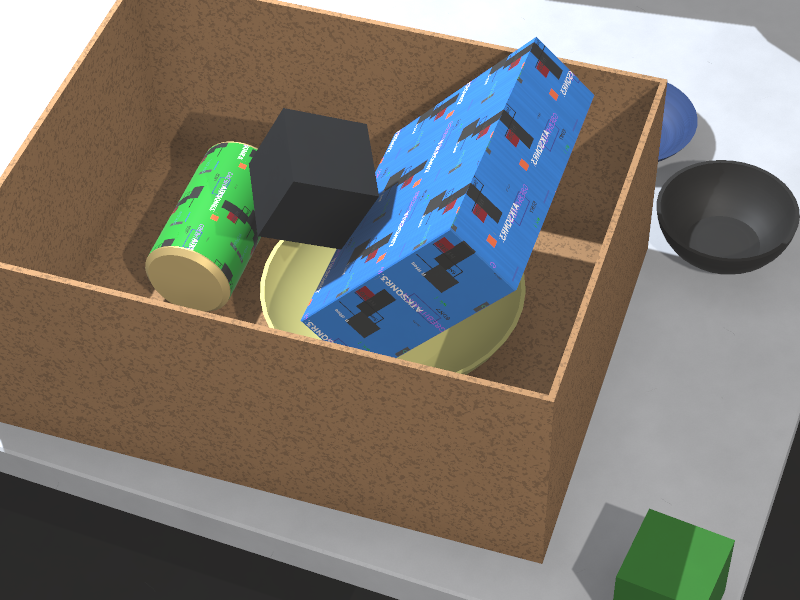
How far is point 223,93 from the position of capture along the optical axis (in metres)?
1.50

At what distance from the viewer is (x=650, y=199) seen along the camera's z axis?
1417 millimetres

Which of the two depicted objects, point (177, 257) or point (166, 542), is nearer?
point (177, 257)

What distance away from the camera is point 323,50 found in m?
1.43

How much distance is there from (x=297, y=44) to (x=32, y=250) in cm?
24.7

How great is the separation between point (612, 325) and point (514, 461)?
188mm

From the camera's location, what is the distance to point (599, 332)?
51.24 inches

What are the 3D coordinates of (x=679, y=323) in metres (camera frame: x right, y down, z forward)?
(0.204, 0.017, 1.426)

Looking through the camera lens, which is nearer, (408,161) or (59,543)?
(408,161)

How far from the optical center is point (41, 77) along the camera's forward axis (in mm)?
1616

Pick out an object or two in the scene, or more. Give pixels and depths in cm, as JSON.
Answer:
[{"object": "bowl", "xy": [727, 216], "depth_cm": 149.1}, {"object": "can", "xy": [208, 232], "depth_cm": 140.1}]

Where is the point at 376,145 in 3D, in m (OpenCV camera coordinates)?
(-0.018, -0.117, 1.483)

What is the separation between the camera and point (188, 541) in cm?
241.9

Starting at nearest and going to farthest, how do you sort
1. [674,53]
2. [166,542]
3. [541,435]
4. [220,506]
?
1. [541,435]
2. [220,506]
3. [674,53]
4. [166,542]

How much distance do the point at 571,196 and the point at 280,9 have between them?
25.6cm

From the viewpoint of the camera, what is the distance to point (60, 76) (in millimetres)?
1616

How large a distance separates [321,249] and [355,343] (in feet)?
0.54

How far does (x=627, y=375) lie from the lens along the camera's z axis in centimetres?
139.4
